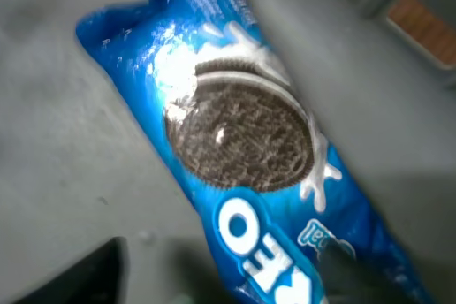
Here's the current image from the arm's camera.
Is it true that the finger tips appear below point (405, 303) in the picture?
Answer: no
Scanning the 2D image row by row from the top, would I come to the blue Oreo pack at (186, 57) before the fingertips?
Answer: yes
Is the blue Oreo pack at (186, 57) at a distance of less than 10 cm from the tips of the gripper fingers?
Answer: yes
